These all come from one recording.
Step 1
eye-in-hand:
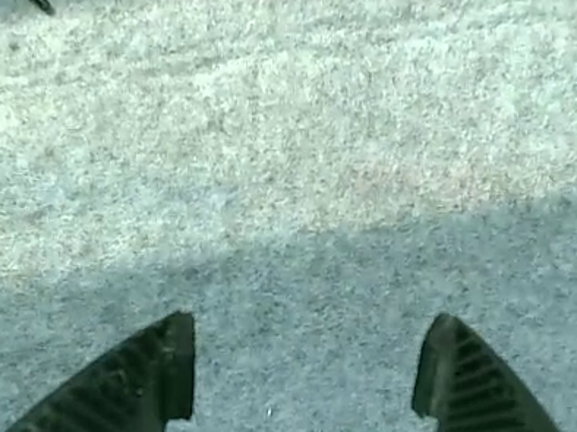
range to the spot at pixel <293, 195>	0.224 m
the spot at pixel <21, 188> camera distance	0.212 m
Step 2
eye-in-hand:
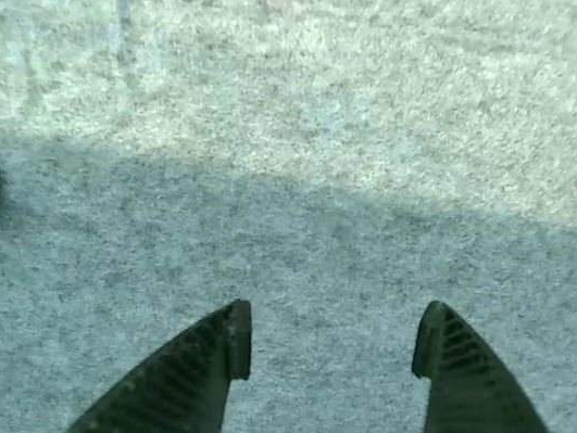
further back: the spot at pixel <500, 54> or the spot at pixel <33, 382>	the spot at pixel <33, 382>
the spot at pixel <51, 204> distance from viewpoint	0.194 m
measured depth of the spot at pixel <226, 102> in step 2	0.185 m
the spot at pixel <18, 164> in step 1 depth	0.211 m
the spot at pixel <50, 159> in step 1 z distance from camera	0.212 m
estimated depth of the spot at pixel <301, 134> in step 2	0.189 m
